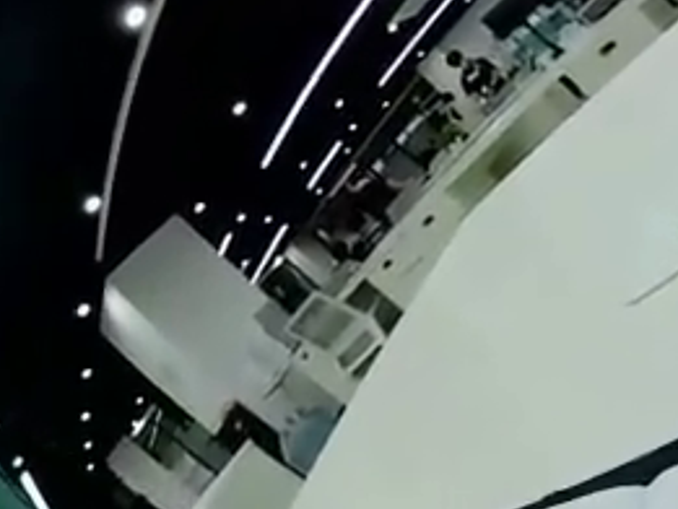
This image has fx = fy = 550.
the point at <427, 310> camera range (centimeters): 62
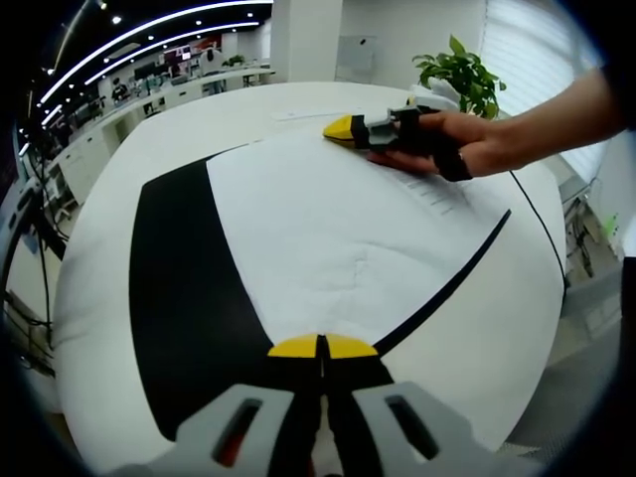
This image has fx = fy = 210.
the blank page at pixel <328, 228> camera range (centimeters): 18
